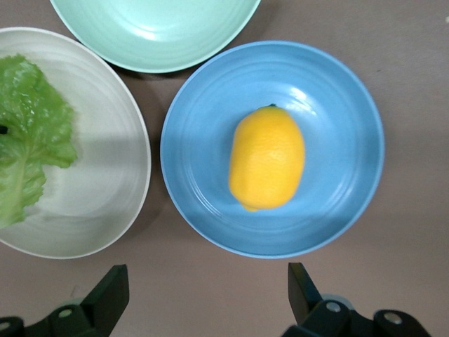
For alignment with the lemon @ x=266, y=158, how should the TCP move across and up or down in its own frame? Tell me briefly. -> Go 4.2 centimetres to the right and 6.3 centimetres up.
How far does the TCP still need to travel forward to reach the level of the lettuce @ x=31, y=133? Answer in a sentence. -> Along the gripper's pointing direction, the lettuce @ x=31, y=133 lies ahead of the fingertips by 9.5 centimetres.
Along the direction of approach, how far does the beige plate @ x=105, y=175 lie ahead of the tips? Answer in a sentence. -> The approach depth from the fingertips to the beige plate @ x=105, y=175 is about 12.7 centimetres.
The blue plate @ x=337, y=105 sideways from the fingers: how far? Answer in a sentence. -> Laterally, the blue plate @ x=337, y=105 lies away from the gripper tips by 10.9 centimetres to the right.
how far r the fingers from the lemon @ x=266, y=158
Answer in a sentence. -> The gap from the gripper tips to the lemon @ x=266, y=158 is around 9.0 centimetres.
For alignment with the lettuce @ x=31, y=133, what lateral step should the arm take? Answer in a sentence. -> To line the gripper up with the lettuce @ x=31, y=133, it needs to move 16.7 centimetres to the left.
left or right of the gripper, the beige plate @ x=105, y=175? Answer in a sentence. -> In this image, the beige plate @ x=105, y=175 sits on the gripper's left.
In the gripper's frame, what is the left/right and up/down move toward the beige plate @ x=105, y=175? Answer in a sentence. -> The gripper should go 11.5 centimetres to the left and 3.9 centimetres up.
